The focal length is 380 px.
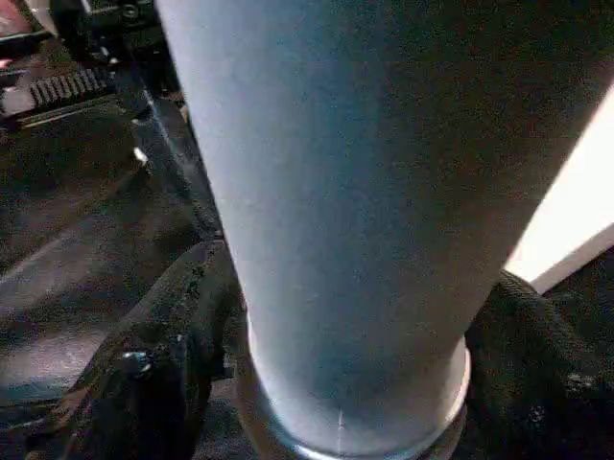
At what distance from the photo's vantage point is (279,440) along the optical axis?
0.270ft

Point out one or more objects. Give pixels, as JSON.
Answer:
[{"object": "leg", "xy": [344, 192]}]
